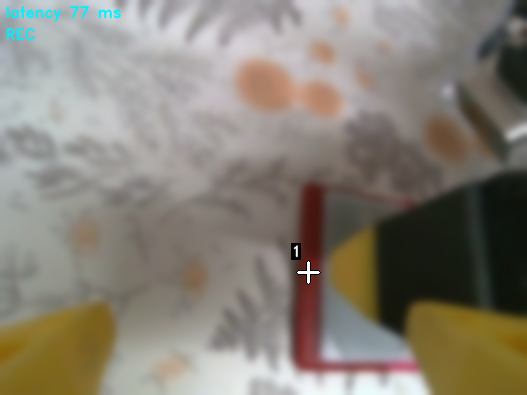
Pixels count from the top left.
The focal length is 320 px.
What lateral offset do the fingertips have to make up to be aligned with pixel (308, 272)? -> 2.2 cm to the right
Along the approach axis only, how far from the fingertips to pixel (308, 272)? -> 7.6 cm
